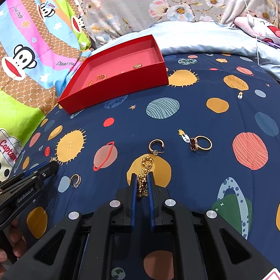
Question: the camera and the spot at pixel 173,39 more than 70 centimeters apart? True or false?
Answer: false

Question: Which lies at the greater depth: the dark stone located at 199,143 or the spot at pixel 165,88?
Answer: the spot at pixel 165,88

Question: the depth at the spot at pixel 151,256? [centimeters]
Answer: 7.7 centimeters

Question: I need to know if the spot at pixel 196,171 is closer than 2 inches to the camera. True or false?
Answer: false

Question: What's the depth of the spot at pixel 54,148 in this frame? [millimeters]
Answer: 216 millimeters

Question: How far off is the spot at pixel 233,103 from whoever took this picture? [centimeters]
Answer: 15.4 centimeters

